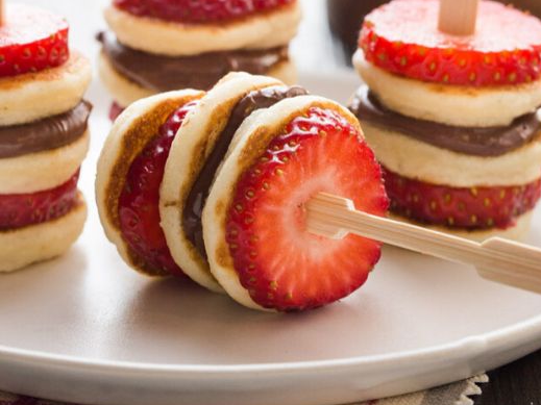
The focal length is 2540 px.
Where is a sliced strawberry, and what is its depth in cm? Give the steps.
Location: (283, 214)
Edges: (277, 309), (330, 109)
Span in the image = sqrt((330 - 277)^2 + (309 - 109)^2) = 207 px
Real span ≈ 3.6 cm
Distance from the camera = focal length * real span / span in the image = 2540 * 3.6 / 207 = 44.2 cm
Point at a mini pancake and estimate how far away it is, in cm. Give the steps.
Location: (192, 165)
Edges: (174, 259), (231, 72)
Span in the image = sqrt((231 - 174)^2 + (259 - 72)^2) = 195 px
Real span ≈ 3.5 cm
Distance from the camera = focal length * real span / span in the image = 2540 * 3.5 / 195 = 45.6 cm
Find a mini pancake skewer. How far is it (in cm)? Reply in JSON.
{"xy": [459, 66], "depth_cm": 47.0}
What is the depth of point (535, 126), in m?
0.479
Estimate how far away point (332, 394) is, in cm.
43.3
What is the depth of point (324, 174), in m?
0.446
